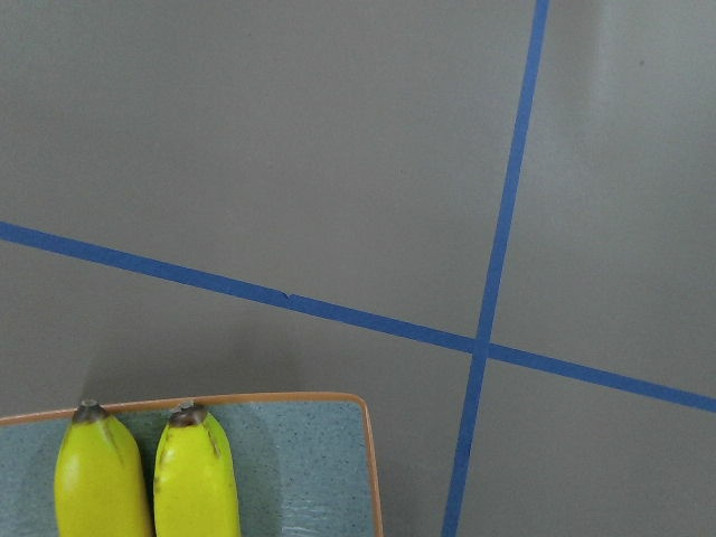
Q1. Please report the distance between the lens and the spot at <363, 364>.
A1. The depth is 13.1 in.

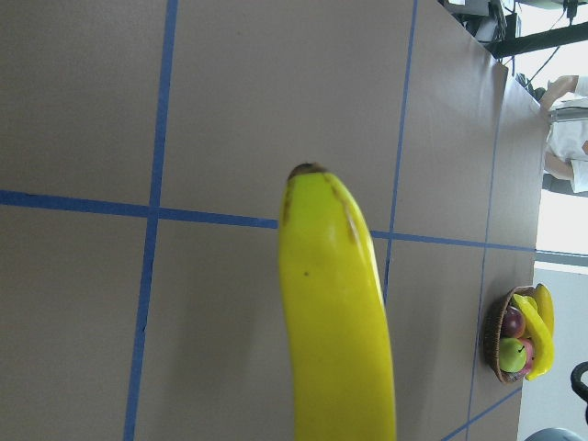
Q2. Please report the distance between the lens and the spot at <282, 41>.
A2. The depth is 18.3 in.

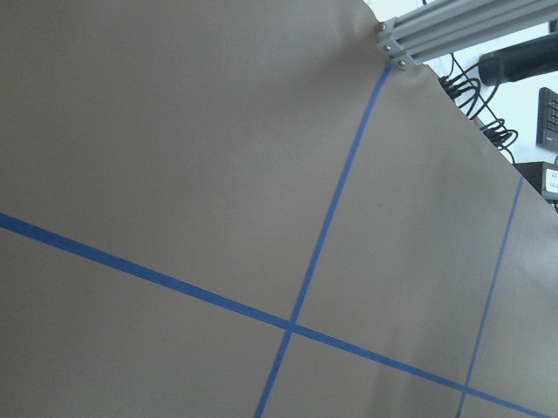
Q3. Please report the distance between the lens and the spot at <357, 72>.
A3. The depth is 19.9 in.

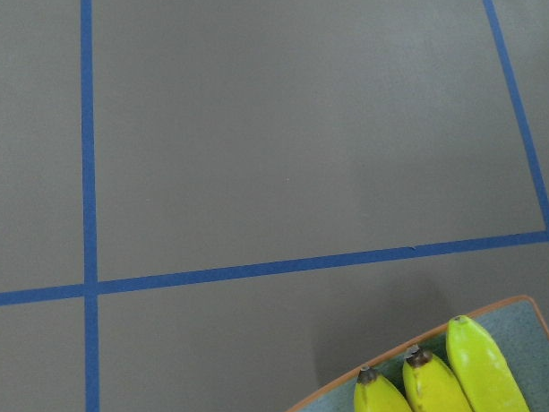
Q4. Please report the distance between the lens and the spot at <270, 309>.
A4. The depth is 13.6 in.

